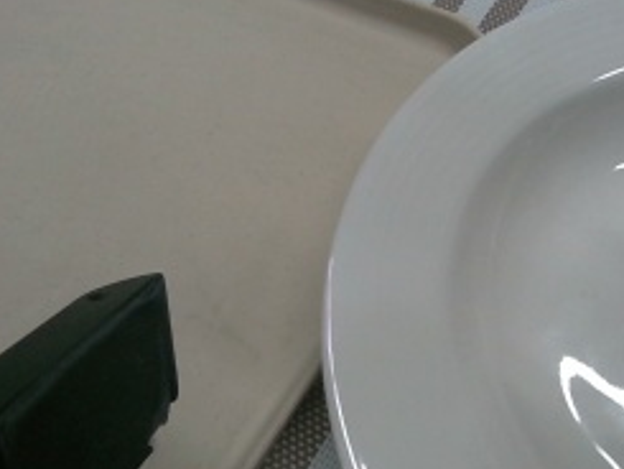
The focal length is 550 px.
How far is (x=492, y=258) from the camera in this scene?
0.146 meters

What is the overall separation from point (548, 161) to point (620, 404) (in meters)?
0.070

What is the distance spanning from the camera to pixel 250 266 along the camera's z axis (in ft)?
0.581

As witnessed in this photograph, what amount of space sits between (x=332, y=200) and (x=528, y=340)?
77 mm

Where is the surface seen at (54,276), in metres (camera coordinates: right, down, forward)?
(-0.081, 0.014, 0.188)

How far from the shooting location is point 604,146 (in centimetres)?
15.7

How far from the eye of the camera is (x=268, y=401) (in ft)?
0.506

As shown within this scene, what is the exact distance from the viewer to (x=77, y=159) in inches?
8.30

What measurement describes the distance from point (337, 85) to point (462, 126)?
0.226ft

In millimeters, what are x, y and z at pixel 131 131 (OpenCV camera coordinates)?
(-64, -37, 213)

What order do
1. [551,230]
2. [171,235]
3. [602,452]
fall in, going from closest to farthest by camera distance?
[602,452] → [551,230] → [171,235]

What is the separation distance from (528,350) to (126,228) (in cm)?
13.3

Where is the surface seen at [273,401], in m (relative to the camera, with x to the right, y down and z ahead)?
(-0.010, 0.046, 0.154)

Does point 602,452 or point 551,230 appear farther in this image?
point 551,230

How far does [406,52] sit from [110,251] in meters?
0.126

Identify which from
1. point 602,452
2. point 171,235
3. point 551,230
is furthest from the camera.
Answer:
point 171,235

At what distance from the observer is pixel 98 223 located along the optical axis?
0.642 ft

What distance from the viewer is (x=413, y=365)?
0.124 metres

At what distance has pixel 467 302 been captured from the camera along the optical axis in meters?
0.137

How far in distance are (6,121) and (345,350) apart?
171 mm

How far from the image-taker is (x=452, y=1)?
220 millimetres

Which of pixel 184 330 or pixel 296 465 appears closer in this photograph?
pixel 296 465

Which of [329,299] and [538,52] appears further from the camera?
[538,52]
